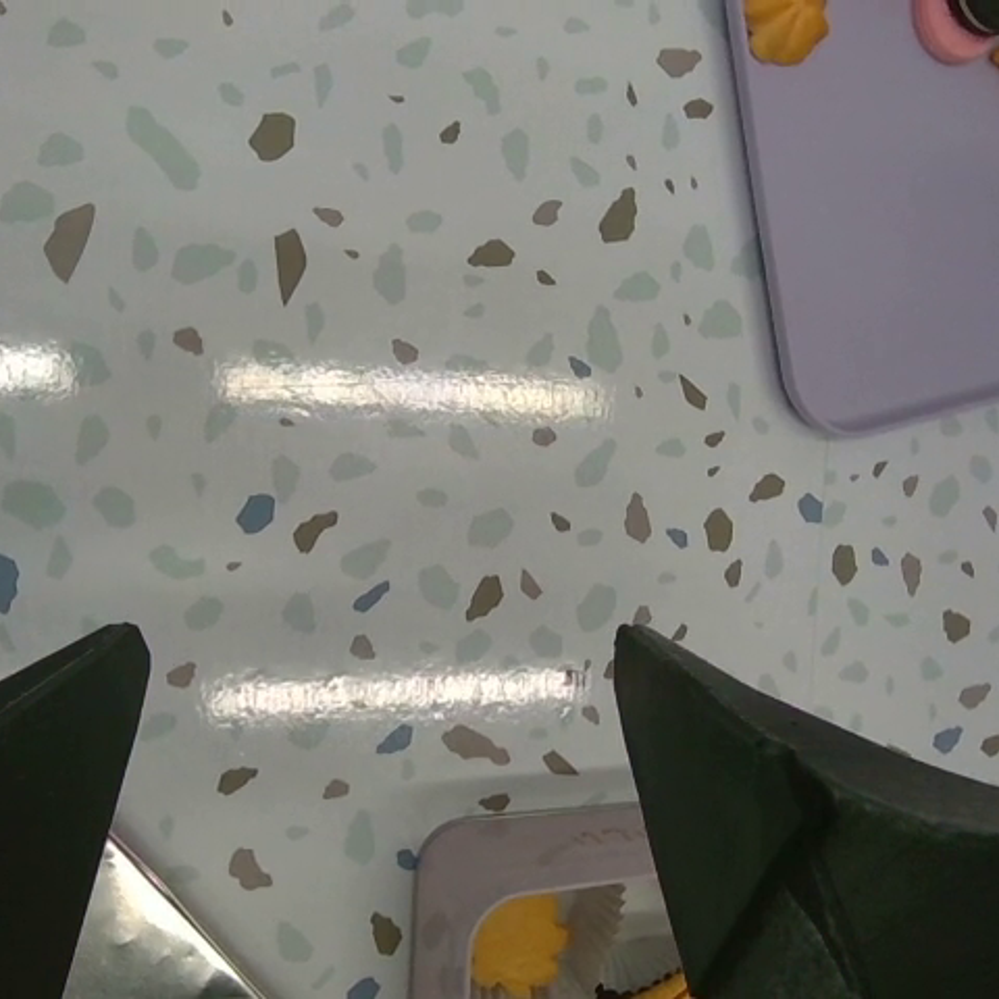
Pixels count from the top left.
Estimate how much forward motion is left before the fingertips come level with the pink cookie. Answer in centimeters.
Answer: Approx. 30.9 centimeters
Relative to the TCP, is the pink cookie off to the right? True or false?
Answer: True
